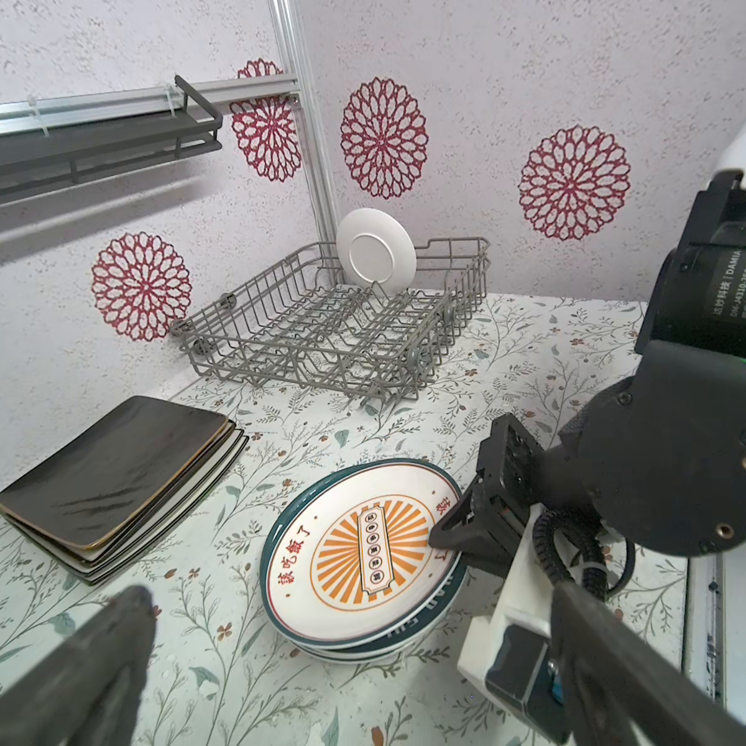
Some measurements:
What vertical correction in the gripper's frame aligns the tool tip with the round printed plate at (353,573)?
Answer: down: 8.7 inches
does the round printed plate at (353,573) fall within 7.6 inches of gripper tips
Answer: no
